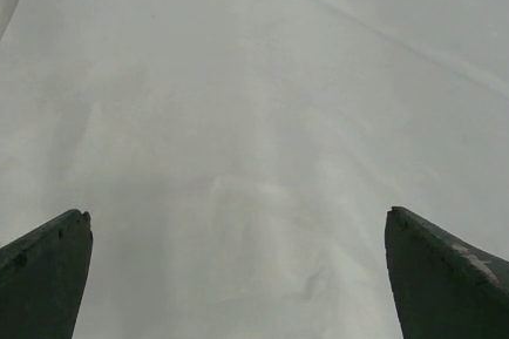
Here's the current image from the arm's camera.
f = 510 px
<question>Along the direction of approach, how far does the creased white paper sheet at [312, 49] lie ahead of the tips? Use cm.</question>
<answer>approx. 18.3 centimetres</answer>
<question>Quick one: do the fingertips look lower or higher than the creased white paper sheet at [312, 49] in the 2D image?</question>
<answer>lower</answer>
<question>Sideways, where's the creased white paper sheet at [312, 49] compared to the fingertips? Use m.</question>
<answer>right 0.049 metres</answer>
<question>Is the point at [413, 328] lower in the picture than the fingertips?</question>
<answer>yes</answer>
